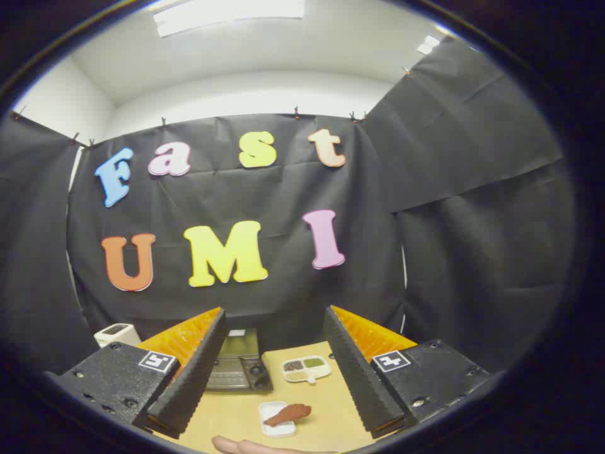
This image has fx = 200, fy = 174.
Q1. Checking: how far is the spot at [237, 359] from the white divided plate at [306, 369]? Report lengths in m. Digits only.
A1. 0.290

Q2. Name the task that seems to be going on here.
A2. Handling food on a table

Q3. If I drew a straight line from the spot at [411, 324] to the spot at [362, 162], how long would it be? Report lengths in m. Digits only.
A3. 1.046

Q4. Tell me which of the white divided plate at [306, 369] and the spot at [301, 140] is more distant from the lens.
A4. spot at [301, 140]

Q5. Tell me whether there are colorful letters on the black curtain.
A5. Yes, there are.

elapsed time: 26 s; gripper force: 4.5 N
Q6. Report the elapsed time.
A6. The elapsed time is 26 s.

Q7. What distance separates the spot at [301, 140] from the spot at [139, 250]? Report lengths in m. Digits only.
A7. 1.060

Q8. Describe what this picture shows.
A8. A fisheye view shows two black and orange gripper jaws over a table with a dark appliance, small white dishes and a reddish-brown item, in front of a black curtain with colorful letters.

